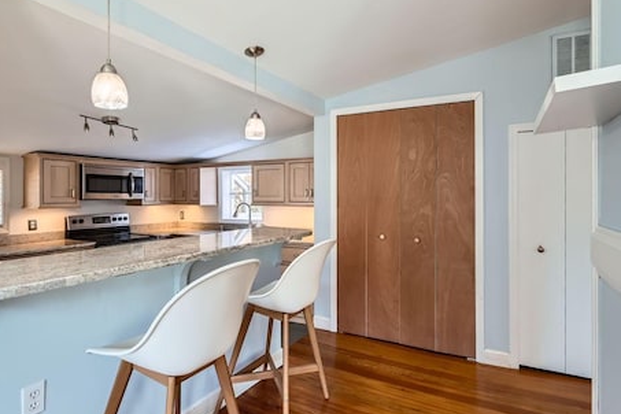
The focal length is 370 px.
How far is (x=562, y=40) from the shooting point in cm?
254

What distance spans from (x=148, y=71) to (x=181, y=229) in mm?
3451

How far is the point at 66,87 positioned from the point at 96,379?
6.77 ft

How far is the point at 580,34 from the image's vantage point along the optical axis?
8.15 ft

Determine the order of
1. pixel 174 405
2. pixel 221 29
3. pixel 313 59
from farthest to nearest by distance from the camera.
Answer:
pixel 313 59 → pixel 221 29 → pixel 174 405

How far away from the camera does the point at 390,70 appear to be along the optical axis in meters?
3.02

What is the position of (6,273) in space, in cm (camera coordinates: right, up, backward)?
(-96, -21, -121)

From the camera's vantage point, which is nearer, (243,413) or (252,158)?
(243,413)

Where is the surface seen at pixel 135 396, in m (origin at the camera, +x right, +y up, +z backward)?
(-0.82, -0.89, -1.82)

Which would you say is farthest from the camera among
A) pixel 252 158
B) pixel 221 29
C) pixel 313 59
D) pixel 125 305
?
pixel 252 158

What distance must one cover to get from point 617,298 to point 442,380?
1.92 meters

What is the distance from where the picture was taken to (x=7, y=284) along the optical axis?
3.50 feet

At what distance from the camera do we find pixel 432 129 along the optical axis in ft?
10.1

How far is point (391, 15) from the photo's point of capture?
212cm

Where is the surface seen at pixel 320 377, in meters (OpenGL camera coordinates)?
(0.07, -1.13, -2.51)

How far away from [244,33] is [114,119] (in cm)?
175

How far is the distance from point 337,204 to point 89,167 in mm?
2932

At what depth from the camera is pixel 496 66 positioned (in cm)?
280

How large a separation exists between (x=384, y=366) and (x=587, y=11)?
292 centimetres

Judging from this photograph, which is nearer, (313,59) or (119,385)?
(119,385)

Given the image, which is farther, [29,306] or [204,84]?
[204,84]

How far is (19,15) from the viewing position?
1.87m

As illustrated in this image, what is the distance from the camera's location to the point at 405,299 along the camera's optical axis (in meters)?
3.22
